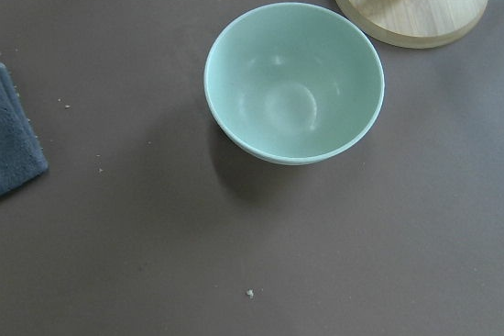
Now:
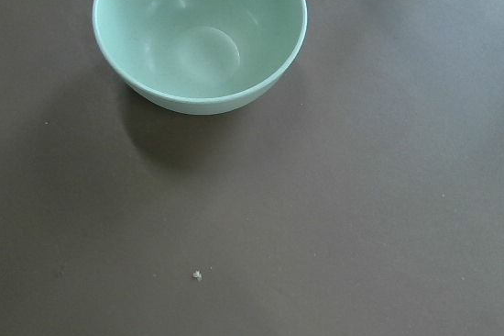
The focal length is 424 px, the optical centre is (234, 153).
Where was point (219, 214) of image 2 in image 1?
[276, 246]
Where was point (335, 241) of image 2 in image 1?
[370, 290]
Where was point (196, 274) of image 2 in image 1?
[249, 292]
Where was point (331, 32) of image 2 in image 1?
[403, 101]
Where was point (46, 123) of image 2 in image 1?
[149, 142]
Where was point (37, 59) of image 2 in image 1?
[149, 86]
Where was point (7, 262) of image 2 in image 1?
[106, 250]
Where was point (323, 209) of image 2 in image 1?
[365, 260]
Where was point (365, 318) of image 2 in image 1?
out of view
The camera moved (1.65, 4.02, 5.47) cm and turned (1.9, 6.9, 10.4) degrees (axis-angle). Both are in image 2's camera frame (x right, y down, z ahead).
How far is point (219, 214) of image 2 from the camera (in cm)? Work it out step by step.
In image 1: (276, 246)
Lens distortion: small
With the camera's turn undone = (276, 246) rotated by (-1.9, -6.9, -10.4) degrees = (243, 256)
Shift in y = 256 - 214 = 42 px
Pixels from centre = 256 - 153 = 103 px
Depth = (focal length * move down - pixels from centre * move ahead) / shift = (424 * 4.02 - 103 * 5.47) / 42 = (1704.48 - 563.41) / 42 = 1141.07 / 42 = 27.2 cm
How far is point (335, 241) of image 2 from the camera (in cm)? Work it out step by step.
In image 1: (370, 290)
Lens distortion: small
With the camera's turn undone = (370, 290) rotated by (-1.9, -6.9, -10.4) degrees = (340, 279)
Shift in y = 279 - 241 = 38 px
Pixels from centre = 279 - 153 = 126 px
Depth = (focal length * move down - pixels from centre * move ahead) / shift = (424 * 4.02 - 126 * 5.47) / 38 = (1704.48 - 689.22) / 38 = 1015.26 / 38 = 26.7 cm
